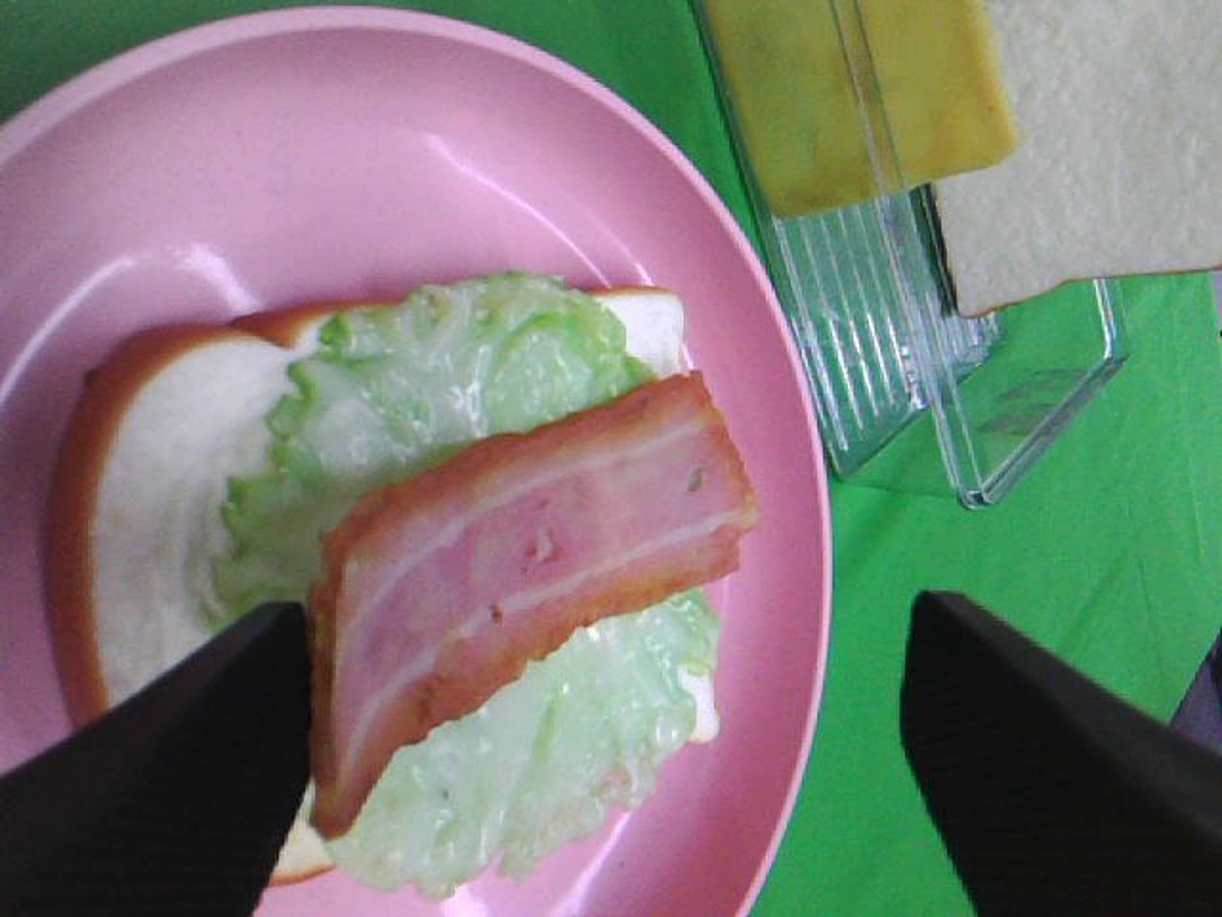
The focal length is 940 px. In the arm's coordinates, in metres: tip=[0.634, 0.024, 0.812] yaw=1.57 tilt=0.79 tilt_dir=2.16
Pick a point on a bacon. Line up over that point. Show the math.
Bacon: pixel (468, 564)
Going straight down, the gripper lands at: (392, 606)
Offset right in the image ≈ 0.009 m
Offset up in the image ≈ 0.007 m
Image right, in the arm's axes = (cos(yaw), sin(yaw)) = (cos(1.57), sin(1.57)) = (0.001, 1.000)
Image up, in the arm's axes = (-sin(yaw), cos(yaw)) = (-1.000, 0.001)
Move = offset right × image right + offset up × image up = 0.009 × (0.001, 1.000) + 0.007 × (-1.000, 0.001) = (-0.007, 0.009) m
Goal = tip + move = (0.634, 0.024) + (-0.007, 0.009) = (0.627, 0.033) m
Length of the move = √((-0.007)² + 0.009²) = 0.011 m
Lined up before the move (within 0.02 m)? 0.011 < 0.02, so yes
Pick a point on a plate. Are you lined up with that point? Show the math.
Plate: pixel (264, 161)
Going straight down, the gripper lands at: (392, 606)
Offset right in the image ≈ -0.018 m
Offset up in the image ≈ 0.077 m
Image right, in the arm's axes = (cos(yaw), sin(yaw)) = (cos(1.57), sin(1.57)) = (0.001, 1.000)
Image up, in the arm's axes = (-sin(yaw), cos(yaw)) = (-1.000, 0.001)
Move = offset right × image right + offset up × image up = -0.018 × (0.001, 1.000) + 0.077 × (-1.000, 0.001) = (-0.077, -0.018) m
Goal = tip + move = (0.634, 0.024) + (-0.077, -0.018) = (0.557, 0.006) m
Length of the move = √((-0.077)² + (-0.018)²) = 0.079 m
Lined up (within 0.02 m)? 0.079 ≥ 0.02, so no
